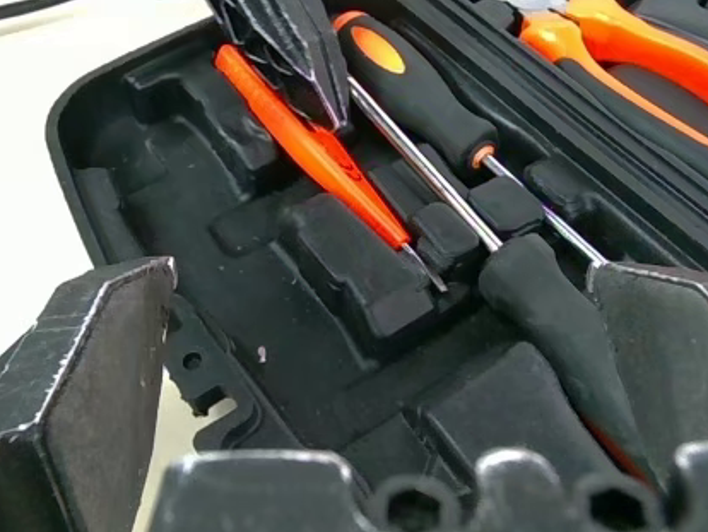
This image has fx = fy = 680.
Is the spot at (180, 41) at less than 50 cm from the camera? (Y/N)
Y
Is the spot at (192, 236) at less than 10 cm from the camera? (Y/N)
N
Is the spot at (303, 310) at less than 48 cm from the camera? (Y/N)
Y
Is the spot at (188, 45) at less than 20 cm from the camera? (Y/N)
N
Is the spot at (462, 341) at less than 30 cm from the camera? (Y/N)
Y
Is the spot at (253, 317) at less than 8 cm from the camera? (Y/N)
N
